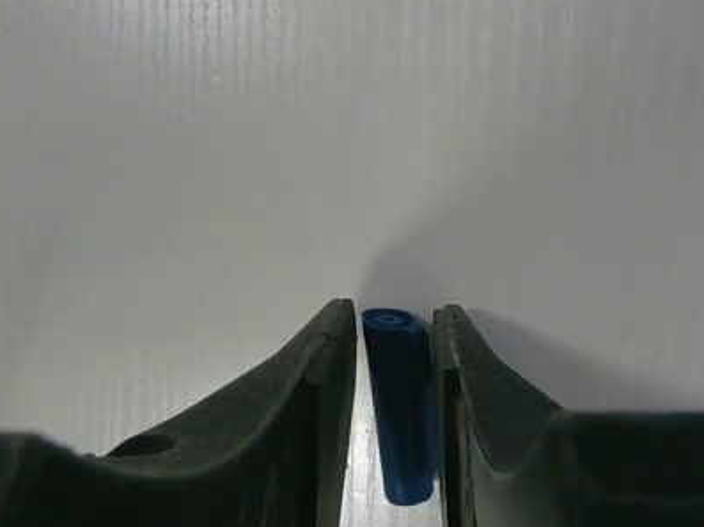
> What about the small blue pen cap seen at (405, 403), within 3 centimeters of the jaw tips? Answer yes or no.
yes
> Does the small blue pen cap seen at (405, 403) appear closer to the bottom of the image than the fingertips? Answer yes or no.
yes
